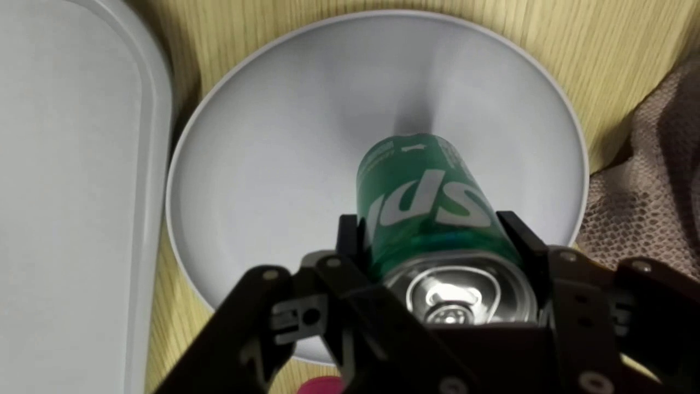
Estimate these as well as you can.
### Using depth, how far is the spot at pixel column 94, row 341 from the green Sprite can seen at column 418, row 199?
Approx. 29.8cm.

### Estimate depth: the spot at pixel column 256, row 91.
Approx. 21.7cm.

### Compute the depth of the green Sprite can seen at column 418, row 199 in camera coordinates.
Approx. 14.3cm.

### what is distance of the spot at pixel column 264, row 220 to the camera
Approx. 26.2cm.

